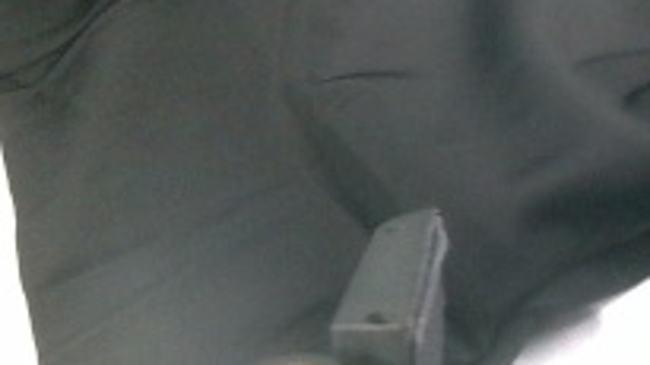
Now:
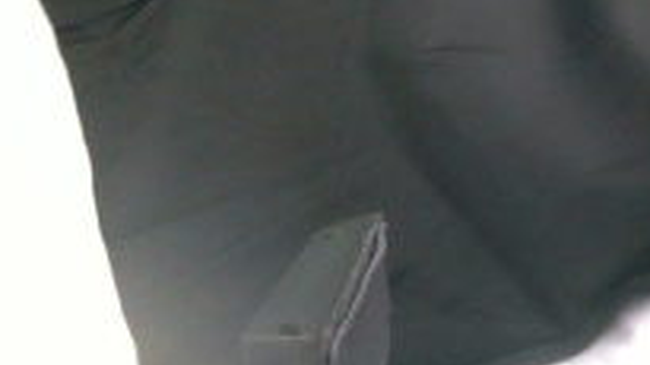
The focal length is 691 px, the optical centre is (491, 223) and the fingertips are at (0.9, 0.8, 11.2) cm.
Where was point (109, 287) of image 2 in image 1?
[28, 338]
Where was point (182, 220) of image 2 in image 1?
[102, 265]
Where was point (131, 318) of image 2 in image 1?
out of view
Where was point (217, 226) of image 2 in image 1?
[136, 270]
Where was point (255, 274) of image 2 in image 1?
[173, 317]
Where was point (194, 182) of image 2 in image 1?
[115, 227]
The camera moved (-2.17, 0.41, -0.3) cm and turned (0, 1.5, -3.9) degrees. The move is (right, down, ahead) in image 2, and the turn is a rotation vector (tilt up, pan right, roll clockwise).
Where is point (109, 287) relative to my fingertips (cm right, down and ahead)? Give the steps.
Match in image 1: (28, 338)
Lens distortion: small
With the camera's turn undone = (28, 338) rotated by (0, -1.5, 3.9) degrees = (-6, 307)
Parallax in x = -6 - 109 = -115 px
Pixels from centre = -6 - 491 = -497 px
Depth = (focal length · move right - pixels from centre · move ahead) / parallax = (691 · (-2.17) - (-497) · (-0.3)) / (-115) = (-1499.47 - 149.1) / (-115) = -1648.57 / (-115) = 14.3 cm
Right of the camera = (x - centre x) · depth / focal length = (109 - 491) · 14.3 / 691 = -7.9 cm
Down from the camera = (y - centre y) · depth / focal length = (287 - 223) · 14.3 / 691 = 1.3 cm
Offset = (right, down, depth) - fingertips = (-7.9, 1.3, 14.3) - (0.9, 0.8, 11.2) = (-8.8, 0.5, 3.1) cm
Between the fingers? no
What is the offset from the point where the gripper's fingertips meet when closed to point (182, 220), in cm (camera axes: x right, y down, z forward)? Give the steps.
Match in image 1: (102, 265)
Lens distortion: small
With the camera's turn undone = (102, 265) rotated by (0, -1.5, 3.9) degrees = (76, 238)
Parallax in x = 76 - 182 = -106 px
Pixels from centre = 76 - 491 = -415 px
Depth = (focal length · move right - pixels from centre · move ahead) / parallax = (691 · (-2.17) - (-415) · (-0.3)) / (-106) = (-1499.47 - 124.5) / (-106) = -1623.97 / (-106) = 15.3 cm
Right of the camera = (x - centre x) · depth / focal length = (182 - 491) · 15.3 / 691 = -6.8 cm
Down from the camera = (y - centre y) · depth / focal length = (220 - 223) · 15.3 / 691 = -0.1 cm
Offset = (right, down, depth) - fingertips = (-6.8, -0.1, 15.3) - (0.9, 0.8, 11.2) = (-7.7, -0.9, 4.1) cm
Between the fingers? no
